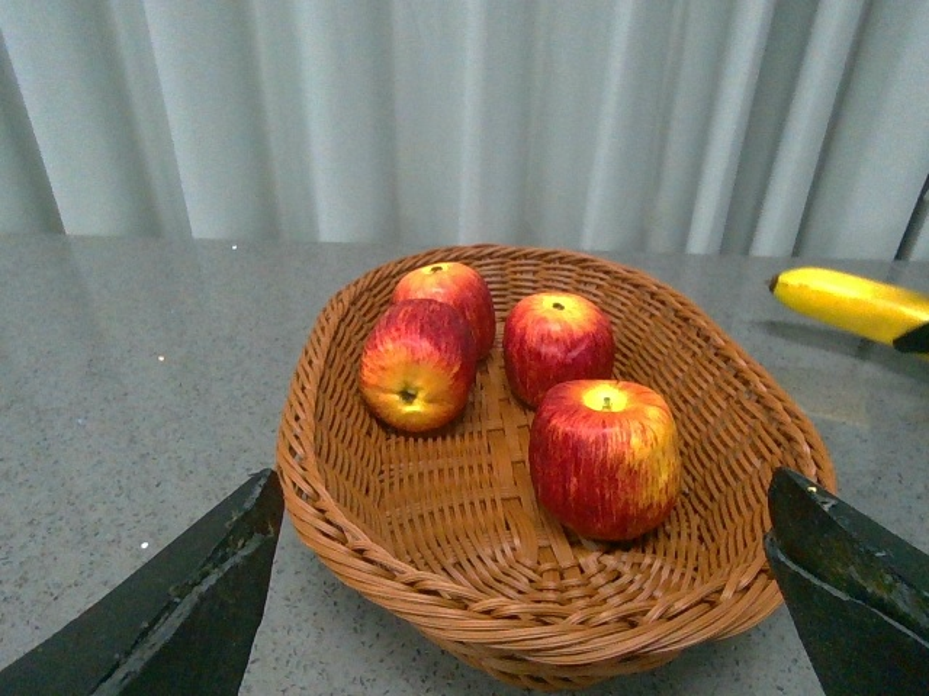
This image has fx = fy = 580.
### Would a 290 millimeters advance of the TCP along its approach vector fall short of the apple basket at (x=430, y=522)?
no

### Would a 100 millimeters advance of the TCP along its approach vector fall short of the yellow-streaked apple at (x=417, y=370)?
yes

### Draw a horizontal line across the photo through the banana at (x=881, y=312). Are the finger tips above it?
no

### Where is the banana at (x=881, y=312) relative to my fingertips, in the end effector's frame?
right by 297 millimeters / down by 112 millimeters / forward by 301 millimeters

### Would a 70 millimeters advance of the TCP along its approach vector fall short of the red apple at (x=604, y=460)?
yes

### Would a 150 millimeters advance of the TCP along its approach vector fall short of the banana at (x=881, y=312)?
yes

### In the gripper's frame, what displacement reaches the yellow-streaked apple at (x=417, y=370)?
left by 33 millimeters / down by 90 millimeters / forward by 185 millimeters

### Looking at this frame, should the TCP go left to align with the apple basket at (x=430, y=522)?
yes

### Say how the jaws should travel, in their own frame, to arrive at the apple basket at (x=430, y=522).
left by 25 millimeters / down by 138 millimeters / forward by 123 millimeters

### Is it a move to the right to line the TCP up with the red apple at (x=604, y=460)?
yes

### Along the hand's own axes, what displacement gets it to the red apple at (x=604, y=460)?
right by 48 millimeters / down by 85 millimeters / forward by 105 millimeters

